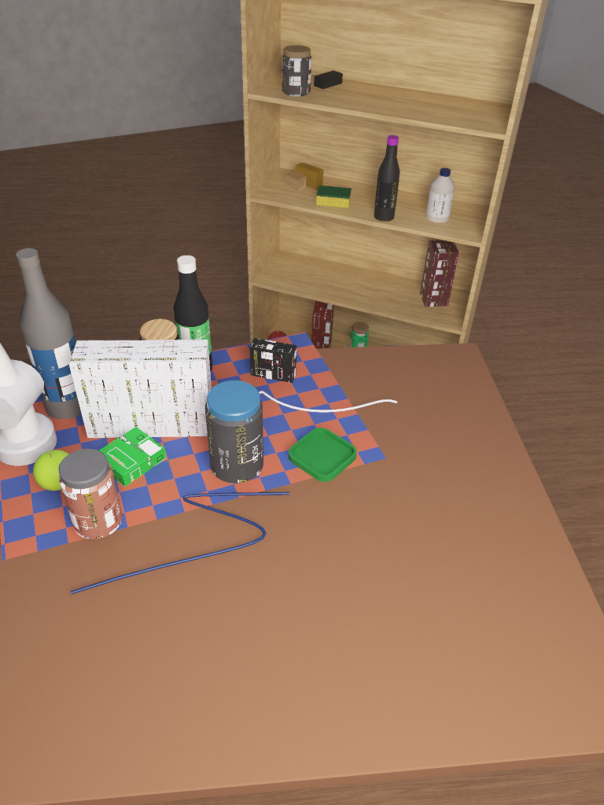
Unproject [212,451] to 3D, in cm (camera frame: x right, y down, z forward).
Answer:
(-13.7, 7.5, 105.3)

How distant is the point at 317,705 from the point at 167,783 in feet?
0.620

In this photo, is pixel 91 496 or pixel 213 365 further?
pixel 213 365

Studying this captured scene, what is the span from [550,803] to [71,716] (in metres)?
1.078

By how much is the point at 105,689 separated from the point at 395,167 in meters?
1.524

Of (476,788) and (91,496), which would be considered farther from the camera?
(476,788)

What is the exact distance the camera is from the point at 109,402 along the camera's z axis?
1101 mm

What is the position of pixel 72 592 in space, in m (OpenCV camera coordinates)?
(-0.310, 0.257, 0.927)

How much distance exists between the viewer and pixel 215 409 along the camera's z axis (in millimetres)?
993

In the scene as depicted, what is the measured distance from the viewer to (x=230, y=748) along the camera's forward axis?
31.01 inches

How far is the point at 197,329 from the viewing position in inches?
47.53

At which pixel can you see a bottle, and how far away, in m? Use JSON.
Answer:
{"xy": [48, 339], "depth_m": 1.071}

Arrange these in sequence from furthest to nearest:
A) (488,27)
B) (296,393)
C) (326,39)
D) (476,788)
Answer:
(326,39) → (488,27) → (476,788) → (296,393)

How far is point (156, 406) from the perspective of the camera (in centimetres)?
111.2

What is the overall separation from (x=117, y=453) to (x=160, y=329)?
0.707 feet

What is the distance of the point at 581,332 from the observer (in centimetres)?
264.0

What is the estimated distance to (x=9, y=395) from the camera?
3.332 feet

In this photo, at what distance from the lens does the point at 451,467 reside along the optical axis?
44.33 inches
